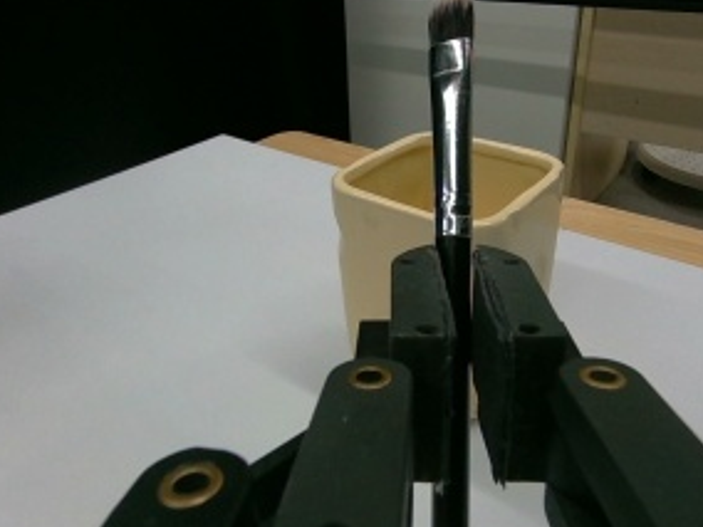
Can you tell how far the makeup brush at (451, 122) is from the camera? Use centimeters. 8.7 cm or so.
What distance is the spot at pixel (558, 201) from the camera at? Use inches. Somewhere near 8.8 in.
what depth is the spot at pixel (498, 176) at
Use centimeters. Maybe 25.3 cm.
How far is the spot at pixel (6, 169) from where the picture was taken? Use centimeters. The depth is 114.0 cm.
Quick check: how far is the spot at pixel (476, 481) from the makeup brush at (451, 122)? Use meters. Approximately 0.179 m.
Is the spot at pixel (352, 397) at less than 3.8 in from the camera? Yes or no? yes
